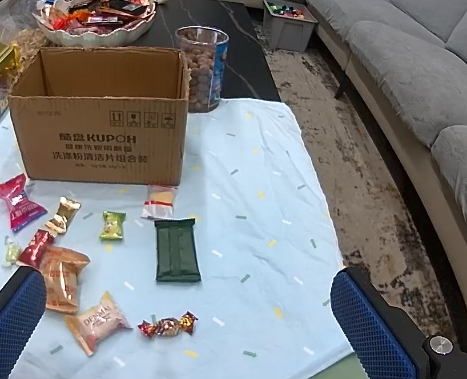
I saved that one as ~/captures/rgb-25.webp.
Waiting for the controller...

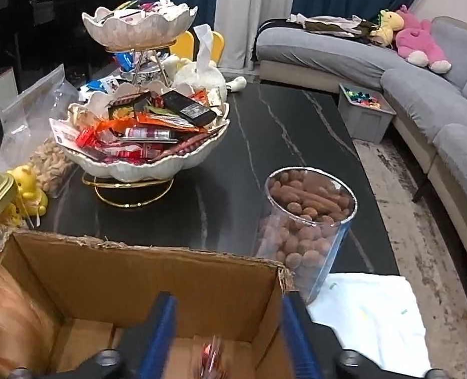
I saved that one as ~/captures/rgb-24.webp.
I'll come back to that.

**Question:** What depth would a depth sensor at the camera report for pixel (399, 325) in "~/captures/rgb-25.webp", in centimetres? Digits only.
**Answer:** 8.2

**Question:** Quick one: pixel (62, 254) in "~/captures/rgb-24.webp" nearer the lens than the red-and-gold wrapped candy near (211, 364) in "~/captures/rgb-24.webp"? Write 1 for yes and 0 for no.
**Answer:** 1

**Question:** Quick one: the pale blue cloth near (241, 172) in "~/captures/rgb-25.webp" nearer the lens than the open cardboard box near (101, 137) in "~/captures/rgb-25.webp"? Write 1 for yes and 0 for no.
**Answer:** 0

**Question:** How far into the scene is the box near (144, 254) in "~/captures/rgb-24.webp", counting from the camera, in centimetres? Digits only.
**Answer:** 21.6

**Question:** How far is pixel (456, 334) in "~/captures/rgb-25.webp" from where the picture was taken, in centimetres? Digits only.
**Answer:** 82.7

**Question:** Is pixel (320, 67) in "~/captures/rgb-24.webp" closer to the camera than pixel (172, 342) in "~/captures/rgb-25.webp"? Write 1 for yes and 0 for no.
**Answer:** 0

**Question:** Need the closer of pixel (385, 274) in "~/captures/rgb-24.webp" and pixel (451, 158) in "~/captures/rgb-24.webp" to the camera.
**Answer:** pixel (385, 274) in "~/captures/rgb-24.webp"

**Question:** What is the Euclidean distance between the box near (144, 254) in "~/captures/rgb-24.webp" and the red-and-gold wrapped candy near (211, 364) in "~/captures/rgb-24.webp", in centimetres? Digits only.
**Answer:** 14.4

